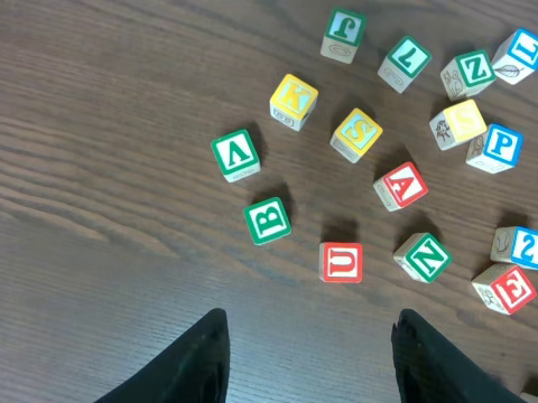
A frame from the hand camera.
Operator: What forward advance puts the fingertips level with the yellow block at x=359, y=130?
Robot: 22.0 centimetres
Operator: image from the wrist: is it up or down to get on the cube at x=295, y=96
Robot: Up
Operator: Does the end effector have to travel left to line up with the yellow block at x=359, y=130? True or false?
Robot: False
Operator: How far do the fingertips need to slide left or right to match up with the cube at x=295, y=96?
Robot: 1.1 centimetres to the left
Operator: After going 40 centimetres forward, am I still short of the cube at x=295, y=96? True or false?
Robot: False
